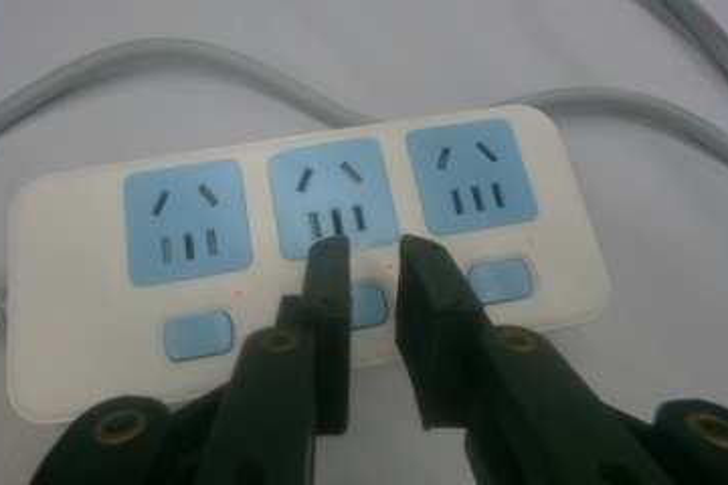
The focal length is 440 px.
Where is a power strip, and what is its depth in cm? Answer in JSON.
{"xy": [89, 334], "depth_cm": 11.4}
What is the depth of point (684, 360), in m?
0.15
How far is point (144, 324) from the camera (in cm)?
11.5
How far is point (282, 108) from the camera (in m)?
0.16
